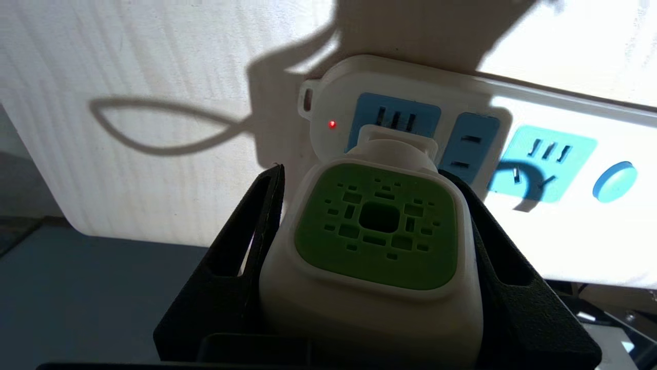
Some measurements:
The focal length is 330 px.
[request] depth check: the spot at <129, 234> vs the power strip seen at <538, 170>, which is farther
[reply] The spot at <129, 234>
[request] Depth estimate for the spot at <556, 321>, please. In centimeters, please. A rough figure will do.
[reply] 8 cm
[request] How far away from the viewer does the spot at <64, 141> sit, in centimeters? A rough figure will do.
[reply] 22 cm
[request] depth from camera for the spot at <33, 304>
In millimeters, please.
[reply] 1013 mm
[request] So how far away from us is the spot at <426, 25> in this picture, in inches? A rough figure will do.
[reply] 6 in
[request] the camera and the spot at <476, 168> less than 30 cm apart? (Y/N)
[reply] Y
